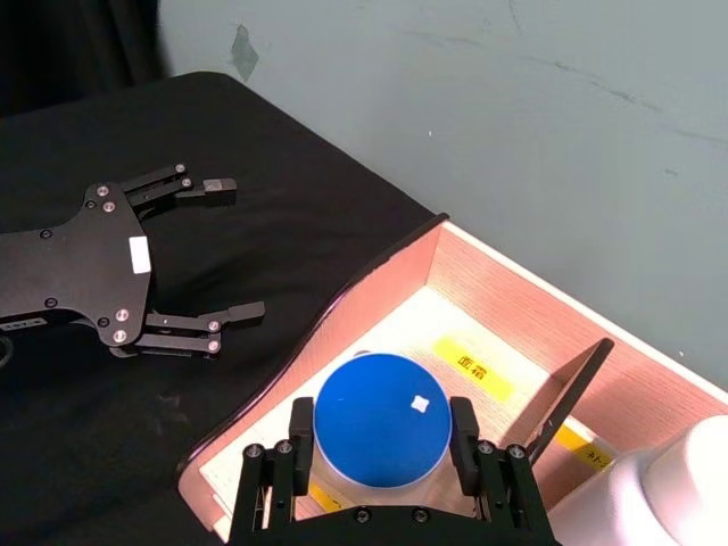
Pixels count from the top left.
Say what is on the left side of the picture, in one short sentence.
It is a black robotic gripper with two fingers.
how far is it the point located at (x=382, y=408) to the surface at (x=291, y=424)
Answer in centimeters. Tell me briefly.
Around 3.3 centimeters, point to point.
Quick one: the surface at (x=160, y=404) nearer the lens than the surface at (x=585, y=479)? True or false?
False
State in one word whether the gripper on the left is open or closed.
Open
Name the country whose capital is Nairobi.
Kenya
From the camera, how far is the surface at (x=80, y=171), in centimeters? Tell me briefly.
49.2 centimeters or so.
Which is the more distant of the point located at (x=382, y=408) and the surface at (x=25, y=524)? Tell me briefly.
It would be the surface at (x=25, y=524).
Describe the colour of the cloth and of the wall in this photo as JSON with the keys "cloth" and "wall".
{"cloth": "black", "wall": "grey"}
